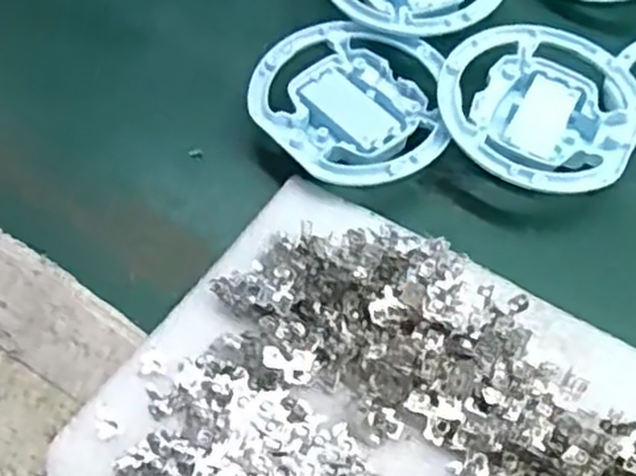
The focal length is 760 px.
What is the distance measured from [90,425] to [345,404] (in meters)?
0.107

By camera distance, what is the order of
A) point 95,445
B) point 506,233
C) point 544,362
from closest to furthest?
point 95,445
point 544,362
point 506,233

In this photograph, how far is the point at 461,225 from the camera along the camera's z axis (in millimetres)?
381

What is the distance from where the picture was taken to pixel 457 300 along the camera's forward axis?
1.092 ft

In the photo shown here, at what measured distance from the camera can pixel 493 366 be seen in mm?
318

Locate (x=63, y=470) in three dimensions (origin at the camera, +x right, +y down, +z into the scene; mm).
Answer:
(-103, 94, 294)

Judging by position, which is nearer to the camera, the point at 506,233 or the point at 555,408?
the point at 555,408

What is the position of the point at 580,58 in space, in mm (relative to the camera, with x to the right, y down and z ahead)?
(139, -93, 423)

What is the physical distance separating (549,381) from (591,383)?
19 millimetres

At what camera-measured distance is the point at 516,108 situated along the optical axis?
1.335 feet

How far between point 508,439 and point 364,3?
25.9cm

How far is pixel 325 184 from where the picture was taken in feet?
1.272

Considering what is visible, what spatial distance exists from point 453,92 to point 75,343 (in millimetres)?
222

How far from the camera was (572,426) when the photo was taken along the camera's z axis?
1.012ft

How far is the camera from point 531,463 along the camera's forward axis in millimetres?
296

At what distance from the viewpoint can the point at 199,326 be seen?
0.333 metres

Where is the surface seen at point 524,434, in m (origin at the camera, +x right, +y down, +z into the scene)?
(0.084, 0.080, 0.303)

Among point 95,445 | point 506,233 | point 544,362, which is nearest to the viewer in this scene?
point 95,445

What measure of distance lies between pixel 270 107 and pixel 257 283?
10.4 cm

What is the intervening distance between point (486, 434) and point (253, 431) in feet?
0.311

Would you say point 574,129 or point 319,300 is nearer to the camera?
point 319,300

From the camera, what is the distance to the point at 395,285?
0.329 meters

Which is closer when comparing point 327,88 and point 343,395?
point 343,395
